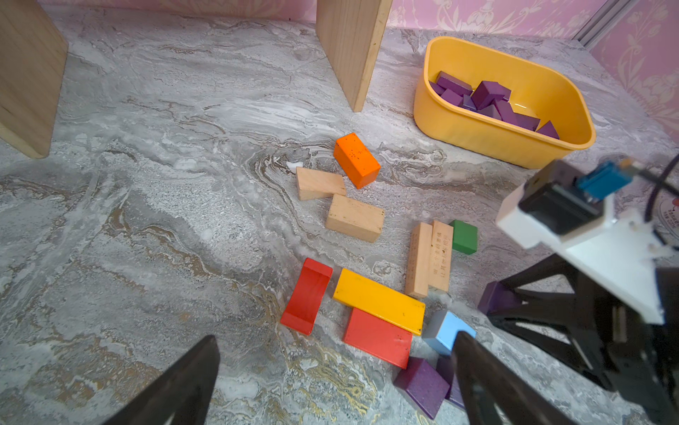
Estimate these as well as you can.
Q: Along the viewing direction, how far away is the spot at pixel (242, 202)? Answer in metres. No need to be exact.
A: approx. 0.28 m
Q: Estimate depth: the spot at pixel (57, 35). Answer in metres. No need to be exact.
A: approx. 0.32 m
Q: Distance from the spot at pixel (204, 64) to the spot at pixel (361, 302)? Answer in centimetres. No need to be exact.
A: approx. 39 cm
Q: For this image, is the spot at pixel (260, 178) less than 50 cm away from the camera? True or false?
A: true
